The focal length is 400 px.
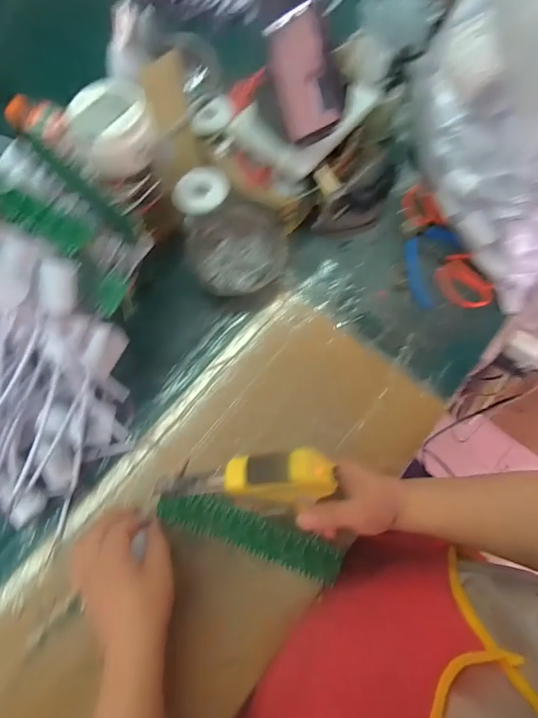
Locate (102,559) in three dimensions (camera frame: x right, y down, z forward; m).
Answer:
(-0.156, 0.187, 0.369)

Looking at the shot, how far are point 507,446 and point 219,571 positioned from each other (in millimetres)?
1046

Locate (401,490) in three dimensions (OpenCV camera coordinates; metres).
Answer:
(0.131, 0.130, 0.392)

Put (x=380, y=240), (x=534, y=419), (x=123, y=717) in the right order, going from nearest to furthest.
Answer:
(x=123, y=717) < (x=380, y=240) < (x=534, y=419)

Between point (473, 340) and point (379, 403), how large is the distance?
0.492 feet

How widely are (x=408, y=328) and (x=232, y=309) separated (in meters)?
0.234

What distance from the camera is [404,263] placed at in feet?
1.797

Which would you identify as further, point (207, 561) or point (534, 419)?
point (534, 419)

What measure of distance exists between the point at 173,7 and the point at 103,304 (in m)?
0.661

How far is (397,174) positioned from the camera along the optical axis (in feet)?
1.960

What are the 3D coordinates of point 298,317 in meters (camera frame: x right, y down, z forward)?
(0.041, -0.056, 0.538)

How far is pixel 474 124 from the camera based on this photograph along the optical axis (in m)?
0.476

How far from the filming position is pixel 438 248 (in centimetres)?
55.3

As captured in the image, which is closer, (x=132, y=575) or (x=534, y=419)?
(x=132, y=575)

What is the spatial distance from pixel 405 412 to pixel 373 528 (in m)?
0.169

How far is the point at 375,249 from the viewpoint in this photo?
21.90 inches

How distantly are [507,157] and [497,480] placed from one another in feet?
1.187

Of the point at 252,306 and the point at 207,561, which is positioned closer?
the point at 207,561

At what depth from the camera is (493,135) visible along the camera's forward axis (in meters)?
0.464

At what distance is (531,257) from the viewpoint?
1.618 feet

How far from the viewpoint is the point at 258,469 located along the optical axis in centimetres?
46.1

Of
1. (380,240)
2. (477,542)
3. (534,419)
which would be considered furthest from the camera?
(534,419)

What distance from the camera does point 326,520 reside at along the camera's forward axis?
36.3 cm
